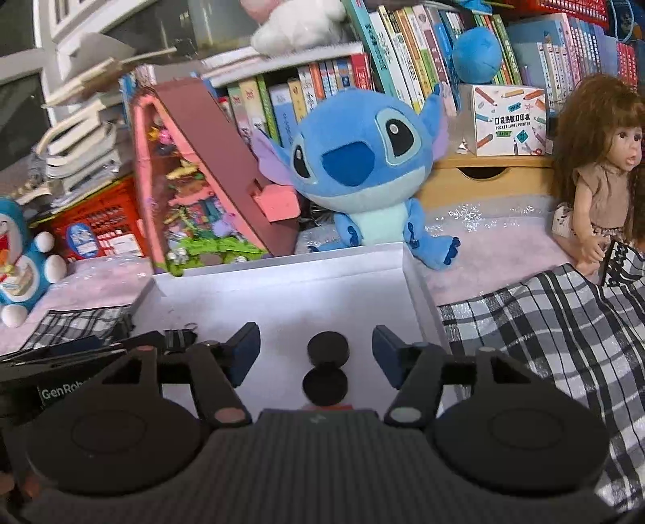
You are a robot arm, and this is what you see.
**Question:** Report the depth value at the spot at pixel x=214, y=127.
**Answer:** ~0.292 meters.

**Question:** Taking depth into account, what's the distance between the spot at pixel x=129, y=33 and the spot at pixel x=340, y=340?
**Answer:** ~0.831 meters.

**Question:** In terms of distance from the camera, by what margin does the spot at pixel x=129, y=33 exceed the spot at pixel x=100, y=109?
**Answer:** ~0.177 meters.

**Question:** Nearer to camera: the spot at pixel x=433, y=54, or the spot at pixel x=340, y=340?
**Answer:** The spot at pixel x=340, y=340.

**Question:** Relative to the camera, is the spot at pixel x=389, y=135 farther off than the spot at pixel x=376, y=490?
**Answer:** Yep.

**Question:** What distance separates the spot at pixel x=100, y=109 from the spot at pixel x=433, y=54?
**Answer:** ~0.467 meters.

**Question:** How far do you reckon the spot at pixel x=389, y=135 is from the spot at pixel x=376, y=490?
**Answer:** ~0.249 meters.

